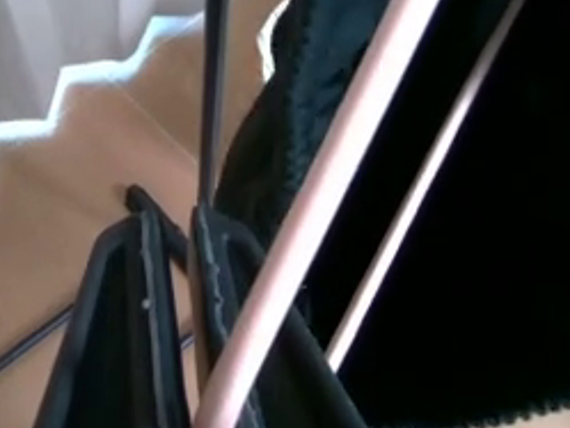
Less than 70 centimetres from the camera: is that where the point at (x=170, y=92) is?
No

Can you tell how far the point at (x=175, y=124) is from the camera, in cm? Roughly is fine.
Approximately 146 centimetres

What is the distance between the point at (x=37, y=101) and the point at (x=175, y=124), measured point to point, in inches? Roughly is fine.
Approximately 11 inches

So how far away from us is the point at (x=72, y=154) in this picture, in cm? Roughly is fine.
Approximately 141 centimetres

